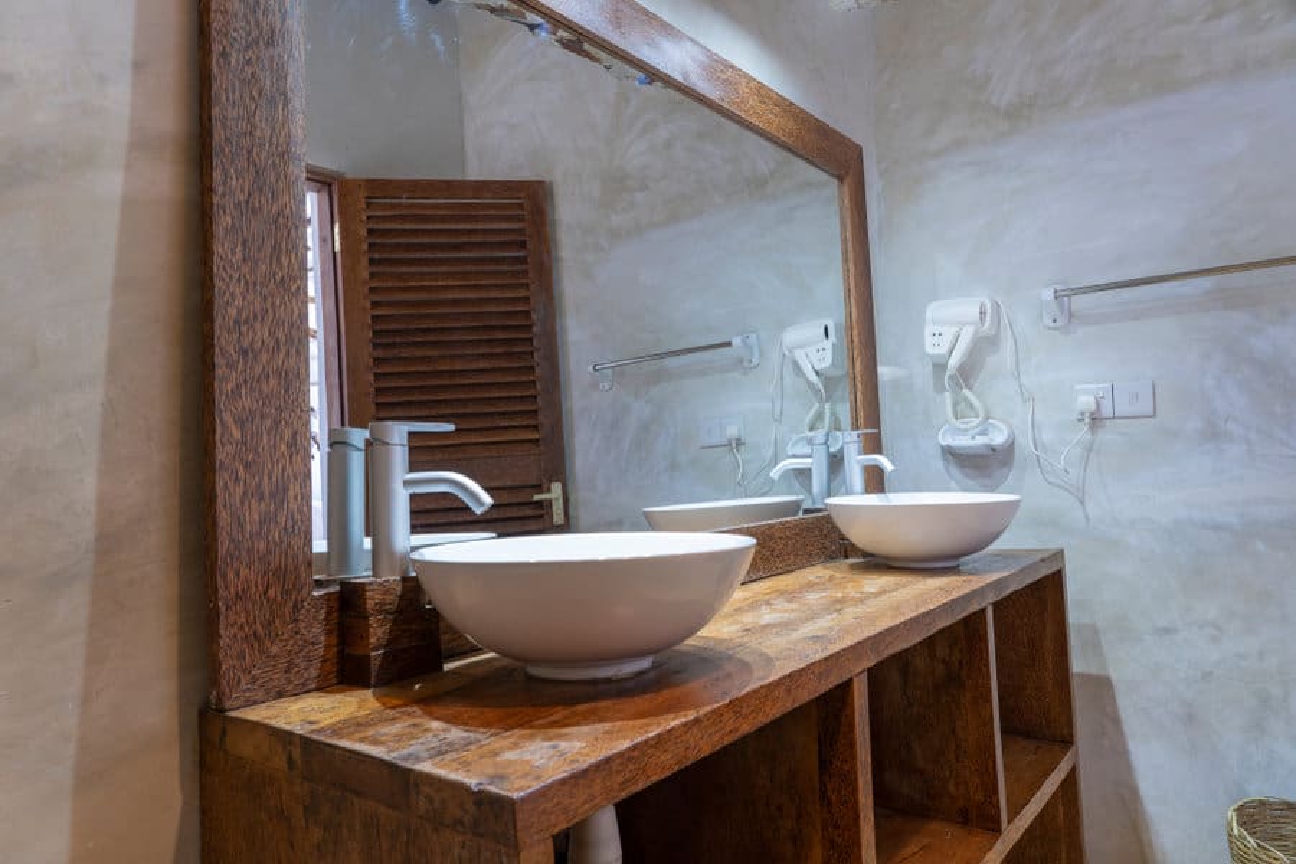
**How much distance lies between the white bowl sink on counter near [583, 595] and the shelf compartment near [938, 729], point to point? (Unit: feet)**
3.1 feet

**Camera-to-shelf compartment near [938, 729] range? (Unit: feet)**
6.2 feet

**Between the wall-mounted hair dryer near [952, 354] and the wooden countertop, which is at greater depth?**
The wall-mounted hair dryer

